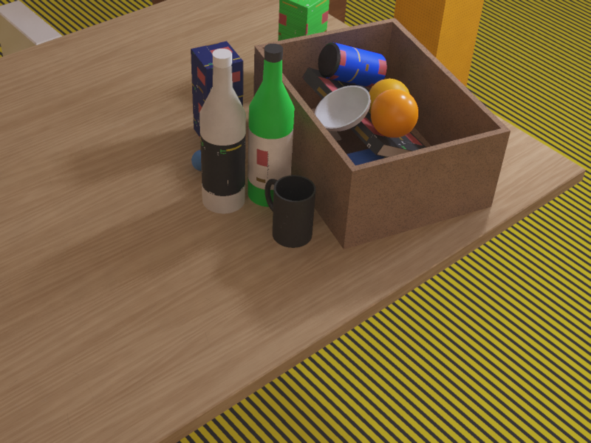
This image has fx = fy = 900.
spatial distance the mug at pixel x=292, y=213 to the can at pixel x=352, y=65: 0.35 metres
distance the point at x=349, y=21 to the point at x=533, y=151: 2.29 metres
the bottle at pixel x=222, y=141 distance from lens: 1.48 metres
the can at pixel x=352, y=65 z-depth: 1.66 metres
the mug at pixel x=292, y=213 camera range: 1.48 metres
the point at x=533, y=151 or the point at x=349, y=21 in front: the point at x=533, y=151
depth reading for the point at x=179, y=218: 1.57 metres
